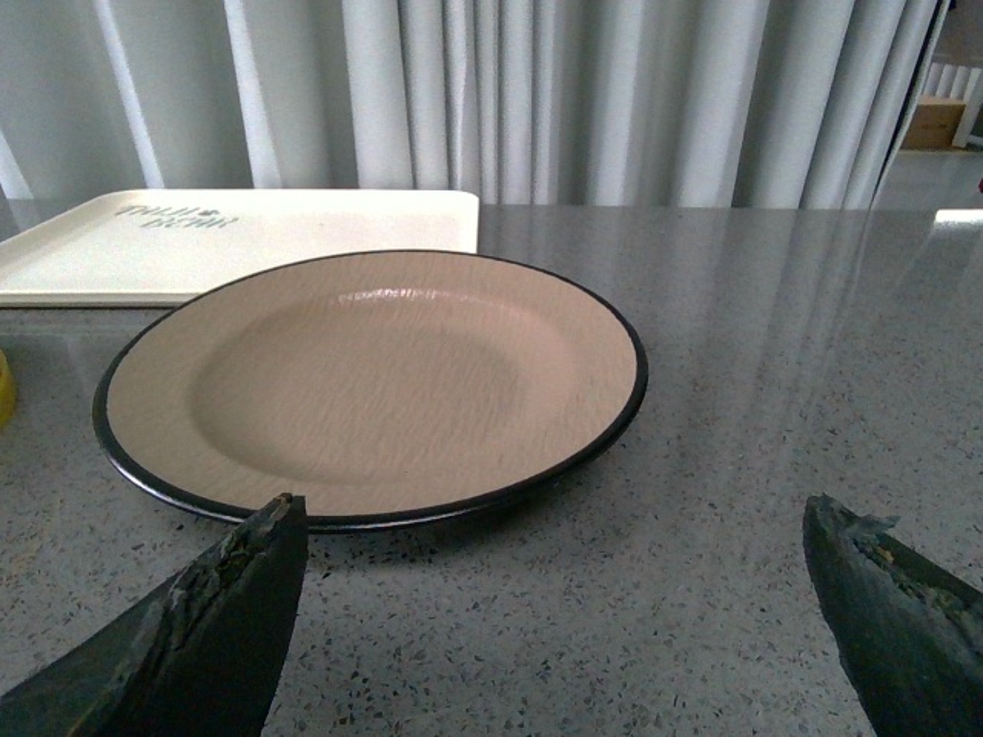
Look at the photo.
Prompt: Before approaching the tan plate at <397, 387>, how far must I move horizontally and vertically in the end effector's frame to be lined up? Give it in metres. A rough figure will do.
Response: The sideways and vertical offset from the gripper's axis to the tan plate at <397, 387> is 0.05 m to the left and 0.08 m down.

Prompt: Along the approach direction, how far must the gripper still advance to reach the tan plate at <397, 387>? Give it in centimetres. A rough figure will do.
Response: To be level with the tan plate at <397, 387>, the gripper must still advance 18 cm.

